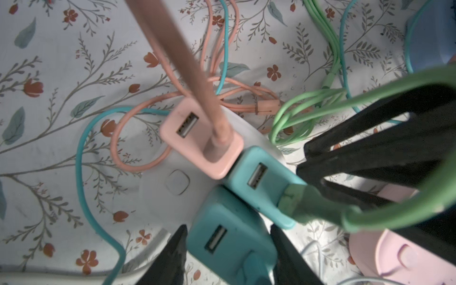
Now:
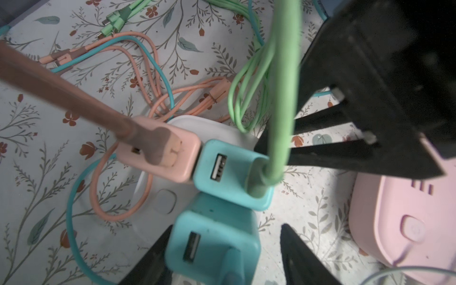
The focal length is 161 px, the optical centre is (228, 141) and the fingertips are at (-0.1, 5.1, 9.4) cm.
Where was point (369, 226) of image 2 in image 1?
[373, 242]
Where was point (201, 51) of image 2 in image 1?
[286, 25]
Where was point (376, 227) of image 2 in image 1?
[379, 244]
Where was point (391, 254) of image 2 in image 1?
[382, 268]
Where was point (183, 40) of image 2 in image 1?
[274, 6]
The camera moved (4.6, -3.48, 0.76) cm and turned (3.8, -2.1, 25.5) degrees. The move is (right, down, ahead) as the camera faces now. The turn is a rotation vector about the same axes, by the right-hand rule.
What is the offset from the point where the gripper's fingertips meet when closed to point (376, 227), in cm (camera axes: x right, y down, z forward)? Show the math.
Same point in image 1: (379, 244)
Lens distortion: small
Without the rotation = (379, 244) rotated by (-3.8, 2.1, -25.5) degrees = (430, 180)
Disparity in x = 430 - 376 = 54 px
Pixels from centre = 430 - 228 = 202 px
Depth = (focal length · move right - pixels from centre · move ahead) / disparity = (161 · 4.6 - 202 · 0.76) / 54 = (740.6 - 153.52) / 54 = 587.08 / 54 = 10.9 cm
Right of the camera ≈ 10.1 cm
Down from the camera ≈ 5.4 cm
Offset = (right, down, depth) - fingertips = (10.1, 5.4, 10.9) - (-0.1, 5.1, 9.4) = (10.2, 0.3, 1.5) cm
Would closing now pinch that exact spot? no
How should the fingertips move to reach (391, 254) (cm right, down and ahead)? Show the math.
Same point in image 1: (382, 268)
Lens distortion: small, but non-square pixels can throw off triangulation
Depth by eye ≈ 11.3 cm
Right of the camera ≈ 11.6 cm
Down from the camera ≈ 7.5 cm
Offset = (right, down, depth) - fingertips = (11.6, 7.5, 11.3) - (-0.1, 5.1, 9.4) = (11.7, 2.4, 1.9) cm
Would closing now pinch that exact spot? no
